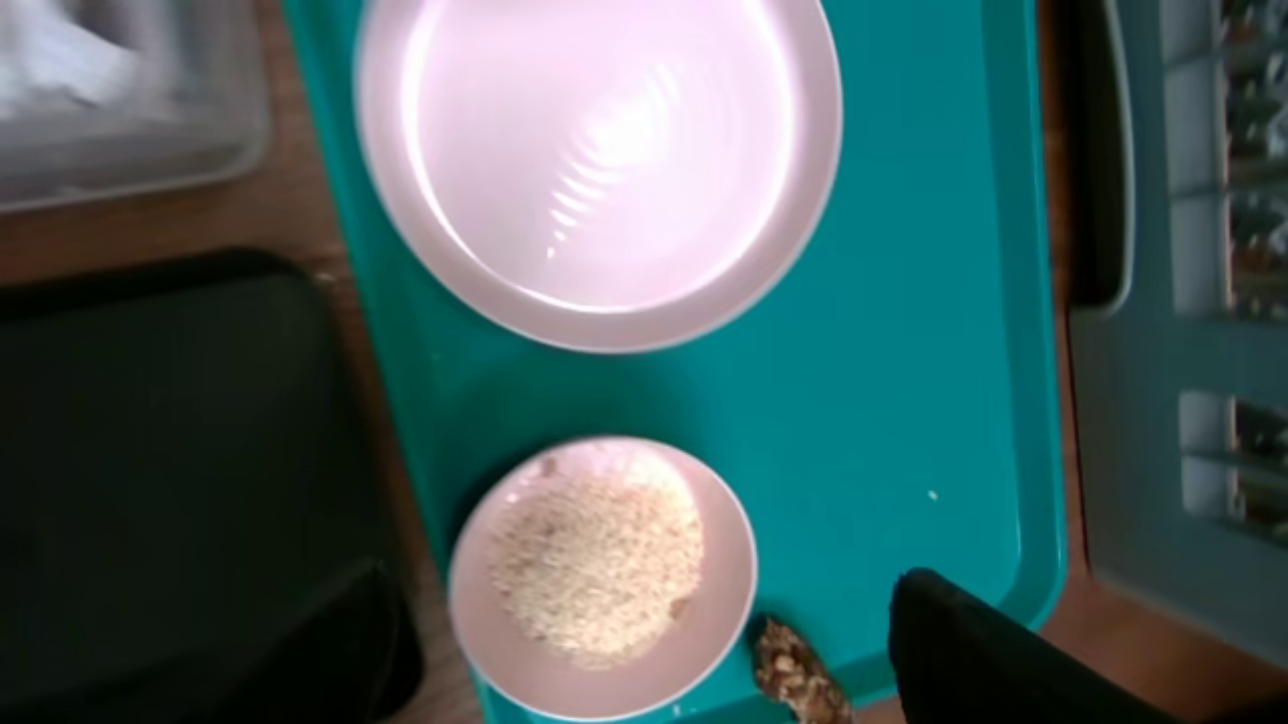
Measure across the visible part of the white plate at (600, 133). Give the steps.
Actual size ≈ 18.2 cm
Edges: (375, 175), (834, 175)
Size in the image = 834 − 375 = 459 px
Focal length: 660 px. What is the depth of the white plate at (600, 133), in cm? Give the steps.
Distance = focal length × actual size ÷ size in the image = 660 × 18.2 ÷ 459 = 26.2 cm
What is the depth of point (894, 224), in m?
0.303
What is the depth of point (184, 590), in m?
0.266
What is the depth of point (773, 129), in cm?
28.1
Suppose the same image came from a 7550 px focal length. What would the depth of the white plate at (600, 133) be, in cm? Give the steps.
Distance = focal length × actual size ÷ size in the image = 7550 × 18.2 ÷ 459 = 299.4 cm
